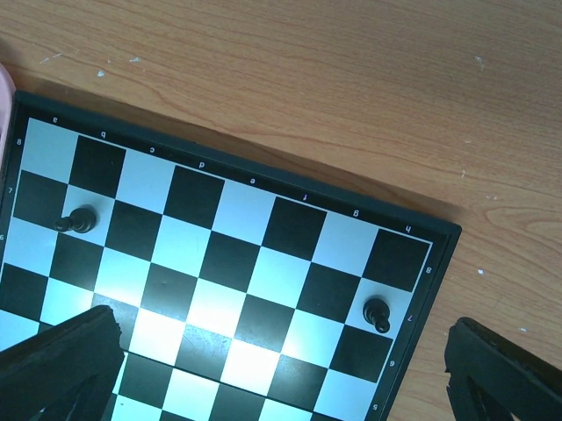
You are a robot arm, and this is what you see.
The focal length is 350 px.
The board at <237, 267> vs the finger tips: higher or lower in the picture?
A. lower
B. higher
B
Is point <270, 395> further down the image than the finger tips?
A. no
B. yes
B
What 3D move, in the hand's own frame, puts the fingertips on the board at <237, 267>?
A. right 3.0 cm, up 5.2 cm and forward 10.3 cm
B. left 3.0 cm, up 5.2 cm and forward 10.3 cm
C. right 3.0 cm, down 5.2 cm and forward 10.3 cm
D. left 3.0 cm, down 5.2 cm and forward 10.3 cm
D
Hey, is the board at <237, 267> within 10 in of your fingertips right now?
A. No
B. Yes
B
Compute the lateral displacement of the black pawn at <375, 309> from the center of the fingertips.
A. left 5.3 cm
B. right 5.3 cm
B
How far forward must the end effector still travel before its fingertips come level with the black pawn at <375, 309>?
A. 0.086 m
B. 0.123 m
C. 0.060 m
A
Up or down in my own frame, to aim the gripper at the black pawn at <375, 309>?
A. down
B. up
A
